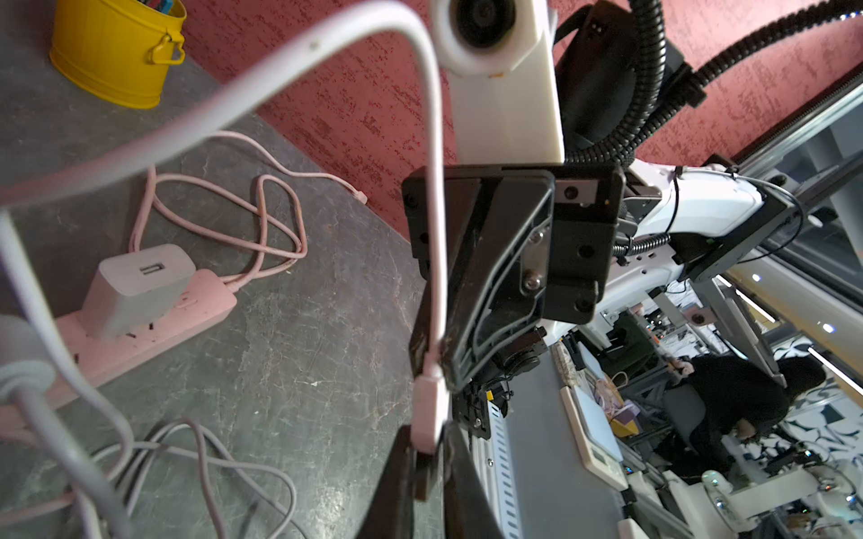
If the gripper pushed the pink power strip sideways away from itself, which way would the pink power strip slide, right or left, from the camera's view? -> left
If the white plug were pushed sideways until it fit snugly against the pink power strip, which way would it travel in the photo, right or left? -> left
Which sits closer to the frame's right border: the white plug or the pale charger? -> the white plug
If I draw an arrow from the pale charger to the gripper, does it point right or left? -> right
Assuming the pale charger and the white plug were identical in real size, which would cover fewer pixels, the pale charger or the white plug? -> the pale charger
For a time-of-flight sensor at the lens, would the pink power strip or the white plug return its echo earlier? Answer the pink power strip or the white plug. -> the white plug
